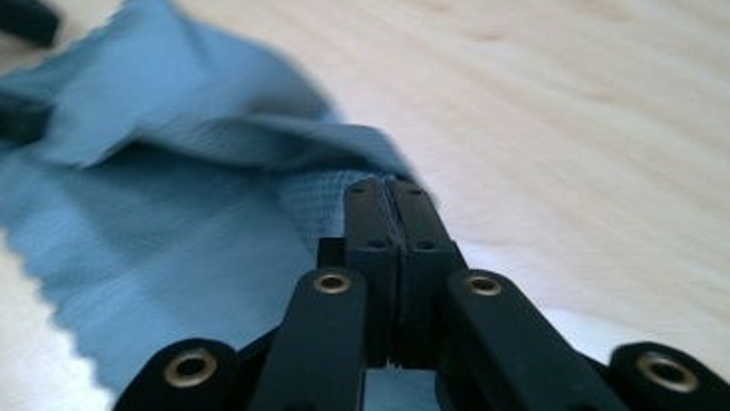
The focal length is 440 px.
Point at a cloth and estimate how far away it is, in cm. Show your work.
Location: (166, 206)
Opposite edges: (24, 265), (311, 88)
Size in the image = sqrt((311 - 24)**2 + (265 - 88)**2) = 337 px
Physical size ~ 13.8 cm
Depth = focal length * physical size / size in the image = 440 * 13.8 / 337 = 18.0 cm
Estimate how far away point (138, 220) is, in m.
0.171
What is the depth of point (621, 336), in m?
0.158
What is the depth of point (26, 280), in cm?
16.1
